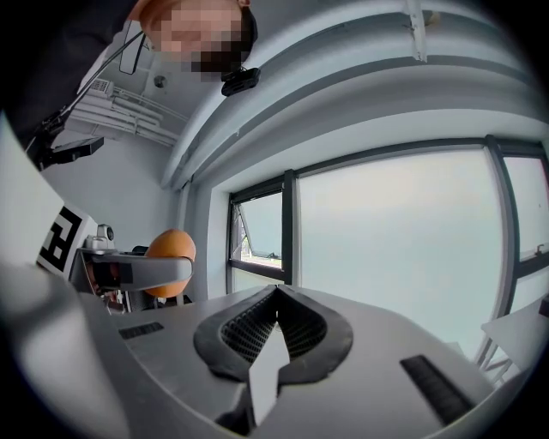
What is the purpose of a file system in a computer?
A file system organises how data is stored and retrieved on a storage device.
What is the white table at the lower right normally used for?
It is normally used as a flat surface on which to work or place items.
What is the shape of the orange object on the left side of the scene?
The orange object has a rounded, roughly egg-like shape.
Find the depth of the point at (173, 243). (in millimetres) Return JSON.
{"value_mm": 130}
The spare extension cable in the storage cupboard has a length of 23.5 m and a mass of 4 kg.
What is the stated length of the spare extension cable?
23.5 m
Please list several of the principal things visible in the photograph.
Gripper, person, windows, pipes, black-and-white marker
